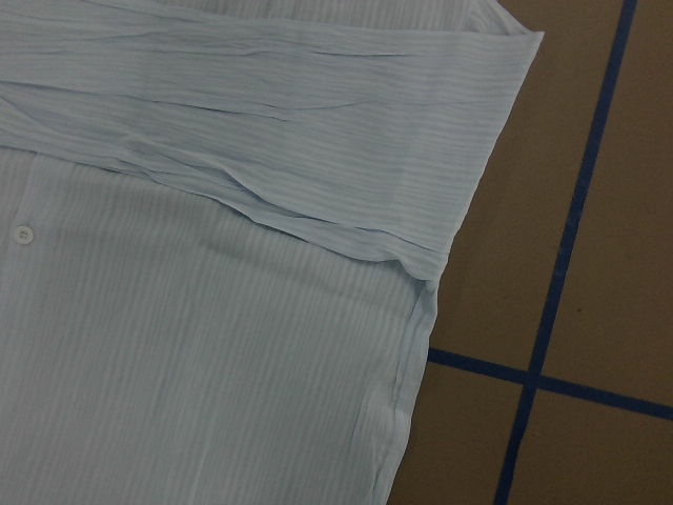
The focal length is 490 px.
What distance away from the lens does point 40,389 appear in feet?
1.059

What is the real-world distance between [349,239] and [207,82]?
0.144 m

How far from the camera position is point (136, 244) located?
1.070 feet

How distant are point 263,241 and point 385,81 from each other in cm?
14.0

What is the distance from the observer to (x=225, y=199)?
330 mm

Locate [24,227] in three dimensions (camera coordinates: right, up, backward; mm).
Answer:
(-207, 15, -321)

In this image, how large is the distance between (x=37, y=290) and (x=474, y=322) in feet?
0.979

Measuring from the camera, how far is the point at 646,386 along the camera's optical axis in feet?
1.153

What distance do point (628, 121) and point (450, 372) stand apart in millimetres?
224

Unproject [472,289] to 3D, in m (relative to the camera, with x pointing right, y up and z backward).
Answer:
(0.095, -0.028, -0.344)

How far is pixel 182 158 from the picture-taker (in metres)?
0.329

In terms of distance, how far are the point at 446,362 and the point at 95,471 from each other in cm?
24.9

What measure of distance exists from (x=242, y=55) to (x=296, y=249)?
5.46 inches

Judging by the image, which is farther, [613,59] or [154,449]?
[613,59]

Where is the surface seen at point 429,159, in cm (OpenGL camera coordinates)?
(6.3, 6.3, -33.6)

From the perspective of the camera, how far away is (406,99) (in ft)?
1.113

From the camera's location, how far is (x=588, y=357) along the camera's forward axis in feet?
1.145

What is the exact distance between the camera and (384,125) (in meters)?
0.338

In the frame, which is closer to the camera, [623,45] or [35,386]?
[35,386]

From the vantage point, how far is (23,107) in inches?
12.67

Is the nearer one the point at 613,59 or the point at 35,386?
the point at 35,386
